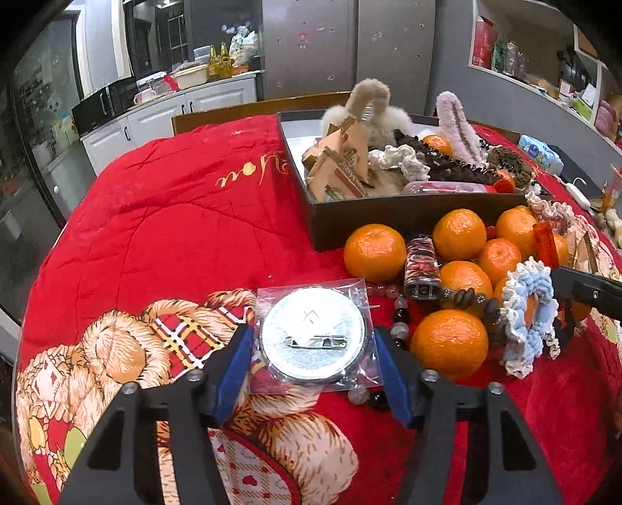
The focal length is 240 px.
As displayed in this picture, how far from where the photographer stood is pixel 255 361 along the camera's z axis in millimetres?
106

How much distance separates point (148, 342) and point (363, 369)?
12.0 cm

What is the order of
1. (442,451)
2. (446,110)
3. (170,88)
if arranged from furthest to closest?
(170,88) > (446,110) > (442,451)

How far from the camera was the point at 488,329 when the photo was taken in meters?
0.085

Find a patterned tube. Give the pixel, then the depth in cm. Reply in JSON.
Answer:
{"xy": [421, 267], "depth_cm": 11.1}

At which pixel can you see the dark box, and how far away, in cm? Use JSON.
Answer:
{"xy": [388, 217], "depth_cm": 14.2}

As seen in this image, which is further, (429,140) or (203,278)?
(429,140)

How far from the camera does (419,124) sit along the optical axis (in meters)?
0.290

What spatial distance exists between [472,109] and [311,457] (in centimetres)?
136.7

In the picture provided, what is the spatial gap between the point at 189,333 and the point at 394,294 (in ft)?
0.386

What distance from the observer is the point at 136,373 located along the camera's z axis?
9.8 cm

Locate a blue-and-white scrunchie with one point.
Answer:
[524,310]

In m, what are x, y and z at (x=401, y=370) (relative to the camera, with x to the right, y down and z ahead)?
(0.034, 0.039, 0.079)

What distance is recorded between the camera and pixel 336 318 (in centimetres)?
11.3

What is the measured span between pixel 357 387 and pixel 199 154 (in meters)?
0.317

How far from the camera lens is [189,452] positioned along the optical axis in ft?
0.134

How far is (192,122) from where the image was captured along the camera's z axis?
17.49 inches

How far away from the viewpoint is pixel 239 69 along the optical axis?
1.079 meters

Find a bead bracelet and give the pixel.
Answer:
[400,326]

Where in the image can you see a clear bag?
[313, 333]

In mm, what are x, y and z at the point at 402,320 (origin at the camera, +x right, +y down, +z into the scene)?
(49, 29, 119)

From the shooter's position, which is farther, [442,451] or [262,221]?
[262,221]
